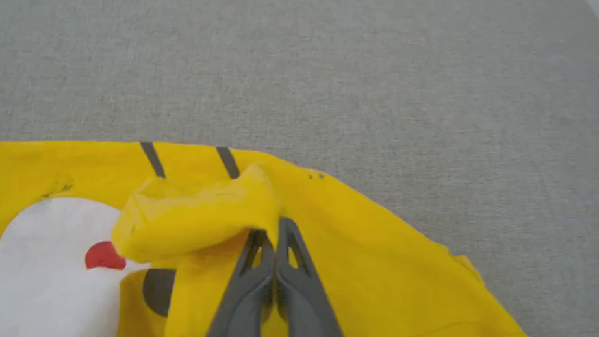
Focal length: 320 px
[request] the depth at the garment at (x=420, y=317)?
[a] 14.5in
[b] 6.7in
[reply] b
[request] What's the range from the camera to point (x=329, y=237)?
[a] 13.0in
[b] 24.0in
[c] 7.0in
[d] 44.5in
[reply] c
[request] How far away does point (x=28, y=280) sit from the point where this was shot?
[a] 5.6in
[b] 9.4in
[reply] a
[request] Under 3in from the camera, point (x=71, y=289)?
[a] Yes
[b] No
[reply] b
